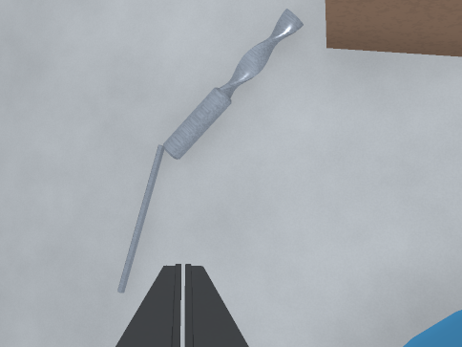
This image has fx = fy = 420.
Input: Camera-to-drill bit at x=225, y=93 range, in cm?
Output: 21.8 cm
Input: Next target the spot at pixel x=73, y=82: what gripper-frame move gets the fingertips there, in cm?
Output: left: 6.9 cm, then up: 3.4 cm, then forward: 16.2 cm
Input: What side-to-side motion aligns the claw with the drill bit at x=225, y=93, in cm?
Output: right: 2.2 cm
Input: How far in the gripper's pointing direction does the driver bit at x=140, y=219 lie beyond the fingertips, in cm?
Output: 11.1 cm
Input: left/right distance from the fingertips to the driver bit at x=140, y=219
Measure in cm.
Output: left: 2.4 cm
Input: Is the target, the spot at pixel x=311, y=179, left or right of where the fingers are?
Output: right
